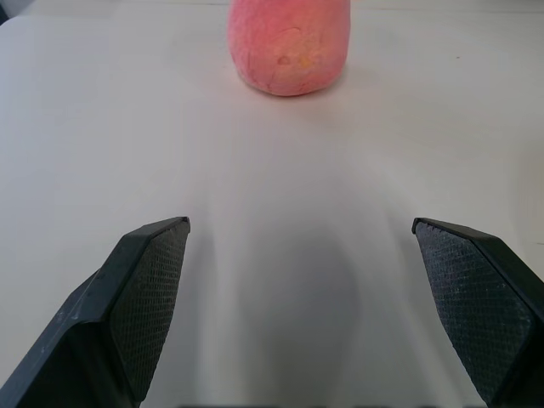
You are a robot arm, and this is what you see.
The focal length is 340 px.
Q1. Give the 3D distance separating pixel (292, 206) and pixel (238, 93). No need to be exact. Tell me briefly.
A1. Roughly 3 in.

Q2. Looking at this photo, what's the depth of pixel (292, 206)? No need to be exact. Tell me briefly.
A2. 5 in from the camera.

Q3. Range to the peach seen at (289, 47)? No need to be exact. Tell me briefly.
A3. It's about 6 in away.

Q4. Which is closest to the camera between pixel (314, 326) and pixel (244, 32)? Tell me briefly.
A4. That's pixel (314, 326).

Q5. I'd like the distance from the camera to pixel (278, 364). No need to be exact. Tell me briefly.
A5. Close to 4 in.

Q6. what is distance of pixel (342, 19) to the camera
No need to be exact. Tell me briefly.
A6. It's about 6 in away.

